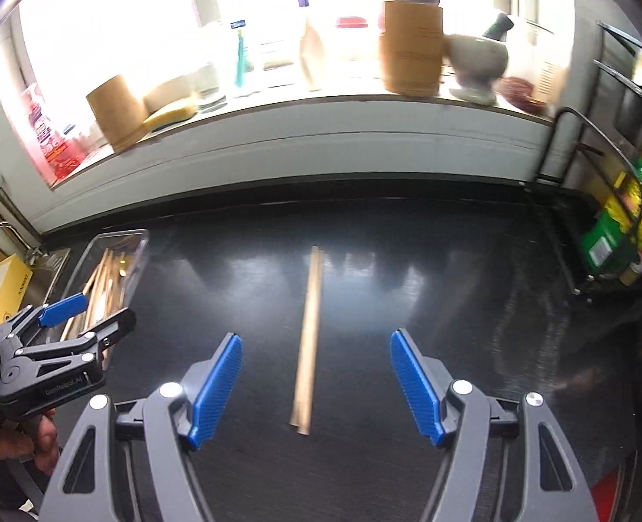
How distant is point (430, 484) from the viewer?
183mm

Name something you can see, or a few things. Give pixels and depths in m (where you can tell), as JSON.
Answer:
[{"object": "windowsill", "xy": [277, 90], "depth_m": 0.353}, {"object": "wire rack", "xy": [620, 228]}]

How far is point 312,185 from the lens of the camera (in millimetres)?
424

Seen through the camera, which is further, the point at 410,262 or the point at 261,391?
the point at 410,262

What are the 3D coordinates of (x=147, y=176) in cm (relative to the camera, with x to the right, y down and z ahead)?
(-33.8, -16.9, 42.1)

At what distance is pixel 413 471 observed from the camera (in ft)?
0.647

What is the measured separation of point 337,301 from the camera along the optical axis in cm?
32.8

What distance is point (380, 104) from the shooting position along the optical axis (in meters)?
0.317

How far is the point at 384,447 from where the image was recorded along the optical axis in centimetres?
21.9

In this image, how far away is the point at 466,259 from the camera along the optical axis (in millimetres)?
340

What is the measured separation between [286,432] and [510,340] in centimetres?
28.8

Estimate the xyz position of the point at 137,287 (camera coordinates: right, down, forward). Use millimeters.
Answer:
(-320, 44, 383)

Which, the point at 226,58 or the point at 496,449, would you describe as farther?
the point at 226,58

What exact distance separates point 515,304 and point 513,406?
29.8 centimetres

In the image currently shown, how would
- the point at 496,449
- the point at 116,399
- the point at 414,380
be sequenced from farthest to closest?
the point at 116,399 > the point at 496,449 > the point at 414,380

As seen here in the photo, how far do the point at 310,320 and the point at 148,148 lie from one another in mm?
406

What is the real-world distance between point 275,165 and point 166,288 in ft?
0.869

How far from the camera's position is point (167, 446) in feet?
0.152
